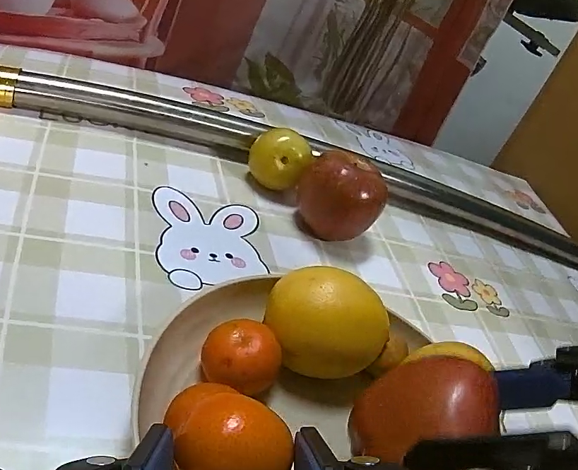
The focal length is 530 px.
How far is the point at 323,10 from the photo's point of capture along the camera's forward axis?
28.45 inches

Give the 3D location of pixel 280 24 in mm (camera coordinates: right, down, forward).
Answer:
(-6, -304, 721)

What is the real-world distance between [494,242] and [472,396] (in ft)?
1.275

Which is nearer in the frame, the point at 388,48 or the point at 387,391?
the point at 387,391

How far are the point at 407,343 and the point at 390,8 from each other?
2.000 ft

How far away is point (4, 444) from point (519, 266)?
486mm

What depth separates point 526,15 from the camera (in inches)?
40.26

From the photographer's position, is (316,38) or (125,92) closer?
(125,92)

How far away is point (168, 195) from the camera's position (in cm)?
34.7

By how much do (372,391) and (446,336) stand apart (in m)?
0.187

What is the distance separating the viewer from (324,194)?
35.7 centimetres

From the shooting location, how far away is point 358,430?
0.601 ft

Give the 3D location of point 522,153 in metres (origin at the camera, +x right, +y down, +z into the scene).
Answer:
(0.372, -0.139, 0.780)

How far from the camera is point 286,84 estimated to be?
789mm

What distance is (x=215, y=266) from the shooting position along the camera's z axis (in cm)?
31.0

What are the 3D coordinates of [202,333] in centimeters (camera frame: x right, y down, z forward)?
(-4.0, 4.5, 23.9)

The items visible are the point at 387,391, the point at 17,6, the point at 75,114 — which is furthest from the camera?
the point at 17,6

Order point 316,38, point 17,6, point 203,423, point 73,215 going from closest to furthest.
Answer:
1. point 203,423
2. point 73,215
3. point 17,6
4. point 316,38

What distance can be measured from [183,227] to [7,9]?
1.553 feet

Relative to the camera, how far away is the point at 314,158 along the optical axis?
39.4cm

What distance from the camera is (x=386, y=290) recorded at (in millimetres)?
369

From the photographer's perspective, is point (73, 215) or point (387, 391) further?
point (73, 215)

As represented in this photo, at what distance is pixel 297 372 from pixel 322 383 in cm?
2.3
